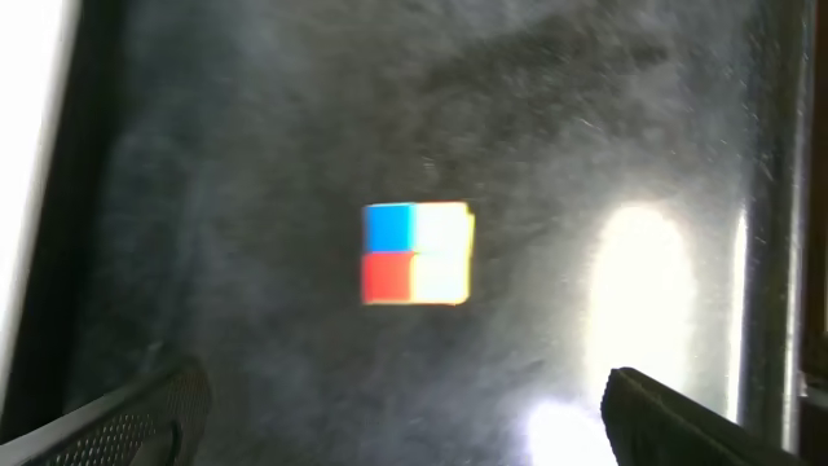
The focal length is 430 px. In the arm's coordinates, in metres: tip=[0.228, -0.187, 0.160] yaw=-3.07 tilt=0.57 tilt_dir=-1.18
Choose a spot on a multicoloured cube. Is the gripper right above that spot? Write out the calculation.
Multicoloured cube: at (417, 254)
Spot straight below the gripper: (466, 300)
Gap right in the picture ≈ -0.023 m
Gap up in the picture ≈ 0.028 m
Picture right, in the arm's axes = (cos(yaw), sin(yaw)) = (cos(-3.07), sin(-3.07)) = (-0.997, -0.072)
Picture up, in the arm's axes = (-sin(yaw), cos(yaw)) = (0.072, -0.997)
Move = gap right · picture right + gap up · picture up = -0.023 · (-0.997, -0.072) + 0.028 · (0.072, -0.997) = (0.025, -0.026) m
Goal = tip + move = (0.228, -0.187) + (0.025, -0.026) = (0.253, -0.213) m
Length of the move = √(0.025² + (-0.026)²) = 0.036 m
Lined up (within 0.02 m)? 0.036 ≥ 0.02, so no
